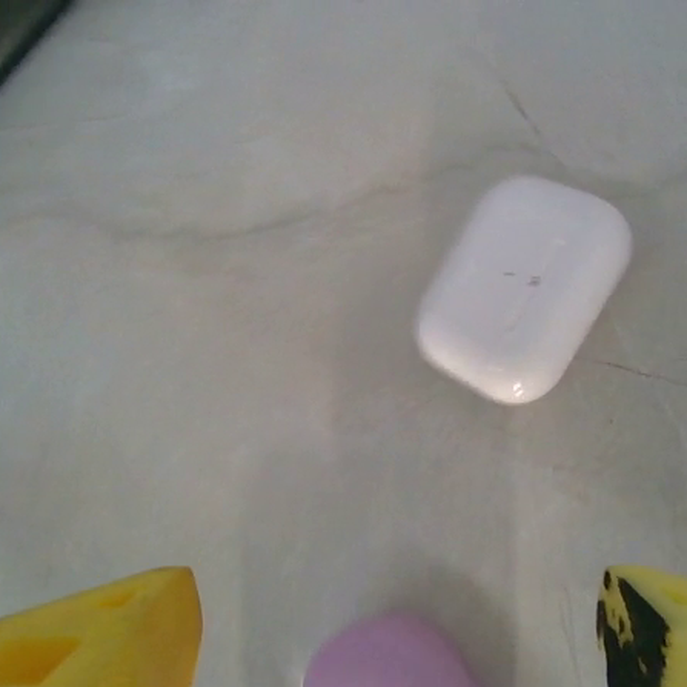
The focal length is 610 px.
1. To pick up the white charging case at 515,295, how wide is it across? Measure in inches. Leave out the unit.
1.7
